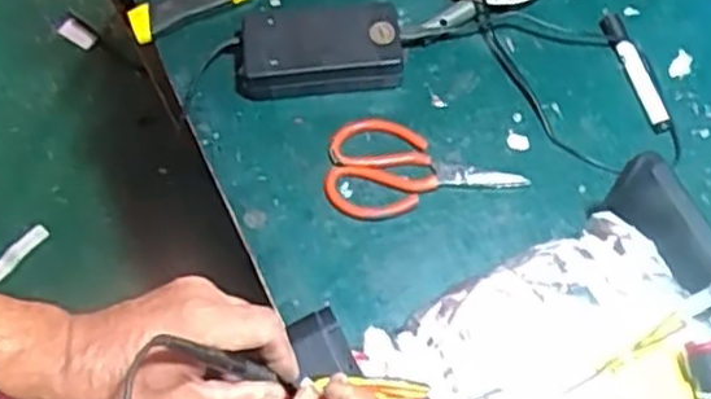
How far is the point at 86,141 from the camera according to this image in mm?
1523

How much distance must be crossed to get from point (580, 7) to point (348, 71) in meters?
0.251

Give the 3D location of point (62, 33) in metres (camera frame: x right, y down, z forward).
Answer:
(-0.564, -0.323, 1.633)

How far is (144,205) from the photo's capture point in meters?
1.546

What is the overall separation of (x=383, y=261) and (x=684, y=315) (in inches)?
10.18

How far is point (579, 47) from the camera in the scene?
2.697 feet

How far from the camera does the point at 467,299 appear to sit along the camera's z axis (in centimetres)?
63.4

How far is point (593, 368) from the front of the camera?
0.583 meters

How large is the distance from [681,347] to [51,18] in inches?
55.28

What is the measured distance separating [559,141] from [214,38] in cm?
34.9

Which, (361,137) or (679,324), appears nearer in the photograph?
(679,324)

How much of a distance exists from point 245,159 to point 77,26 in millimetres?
990

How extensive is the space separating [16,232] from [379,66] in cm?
97.4

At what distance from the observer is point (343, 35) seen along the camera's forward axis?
0.781 m

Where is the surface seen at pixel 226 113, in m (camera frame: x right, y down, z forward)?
(-0.122, -0.082, 0.801)

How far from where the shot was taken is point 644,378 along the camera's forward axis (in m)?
0.582

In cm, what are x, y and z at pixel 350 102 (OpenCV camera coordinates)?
(-0.4, -9.3, 80.7)

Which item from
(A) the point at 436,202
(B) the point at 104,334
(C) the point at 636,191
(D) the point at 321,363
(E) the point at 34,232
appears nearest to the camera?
(B) the point at 104,334

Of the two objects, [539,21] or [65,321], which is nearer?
[65,321]

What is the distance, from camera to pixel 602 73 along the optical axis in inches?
31.73

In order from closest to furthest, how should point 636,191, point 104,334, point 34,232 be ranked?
point 104,334, point 636,191, point 34,232

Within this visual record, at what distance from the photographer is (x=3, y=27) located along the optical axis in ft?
5.371
